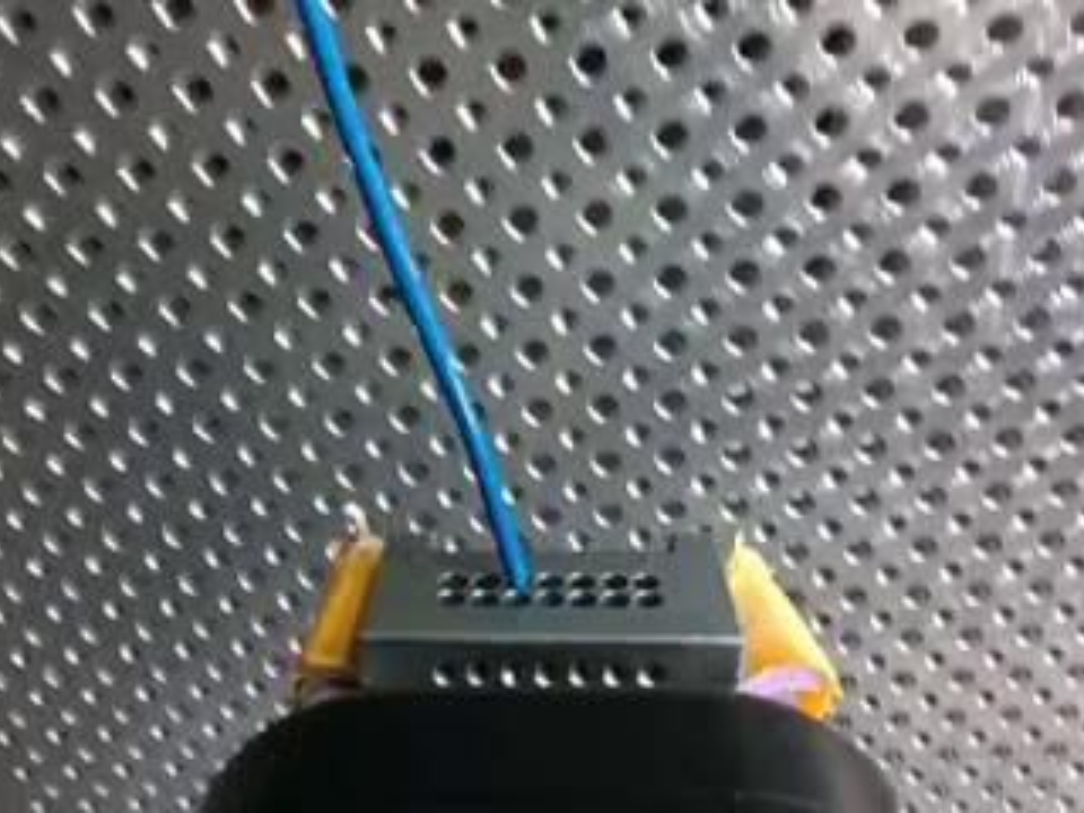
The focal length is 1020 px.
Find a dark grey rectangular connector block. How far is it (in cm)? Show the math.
Position in the image: (618, 621)
Edges: (367, 613), (733, 613)
Size in the image = 733 − 367 = 366 px
Physical size ≈ 3.9 cm
Depth = focal length × physical size ÷ size in the image = 1020 × 3.9 ÷ 366 = 10.9 cm
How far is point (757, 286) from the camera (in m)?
0.285
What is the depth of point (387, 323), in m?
0.293
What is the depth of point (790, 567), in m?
0.337
